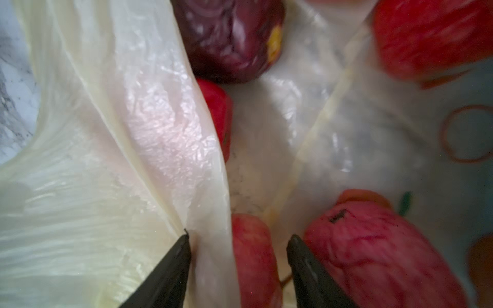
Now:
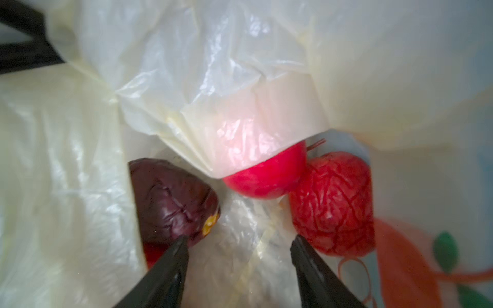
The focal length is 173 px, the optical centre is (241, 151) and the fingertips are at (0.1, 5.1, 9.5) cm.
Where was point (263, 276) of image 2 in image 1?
[332, 140]
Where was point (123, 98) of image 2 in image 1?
out of view
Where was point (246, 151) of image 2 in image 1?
out of view
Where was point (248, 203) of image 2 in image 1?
[313, 50]
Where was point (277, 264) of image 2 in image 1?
[351, 124]
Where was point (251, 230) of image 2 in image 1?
[317, 85]
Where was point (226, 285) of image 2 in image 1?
[284, 152]
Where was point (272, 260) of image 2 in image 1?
[345, 121]
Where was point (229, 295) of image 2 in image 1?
[290, 163]
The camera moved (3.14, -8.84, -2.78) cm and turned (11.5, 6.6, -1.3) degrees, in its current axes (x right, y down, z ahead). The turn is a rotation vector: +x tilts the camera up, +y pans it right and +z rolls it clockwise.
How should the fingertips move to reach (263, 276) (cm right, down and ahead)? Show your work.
Match in image 1: (332, 140)
Lens distortion: small, but non-square pixels can throw off triangulation
Estimated depth ≈ 16.0 cm
Right of the camera ≈ 2.1 cm
Down from the camera ≈ 10.8 cm
Offset = (right, down, depth) - fingertips = (2.1, 10.8, 16.0) - (0.1, 5.1, 9.5) = (2.0, 5.7, 6.5) cm
Would the fingertips close on that exact spot? no
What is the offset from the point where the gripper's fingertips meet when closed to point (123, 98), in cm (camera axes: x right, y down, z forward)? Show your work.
Match in image 1: out of view, so can't triangulate
Estimated depth ≈ 7.6 cm
Right of the camera = (x - centre x) · depth / focal length = (123 - 241) · 7.6 / 173 = -5.2 cm
Down from the camera = (y - centre y) · depth / focal length = (98 - 151) · 7.6 / 173 = -2.3 cm
Offset = (right, down, depth) - fingertips = (-5.2, -2.3, 7.6) - (0.1, 5.1, 9.5) = (-5.3, -7.4, -1.9) cm
Would the fingertips close on that exact spot? no
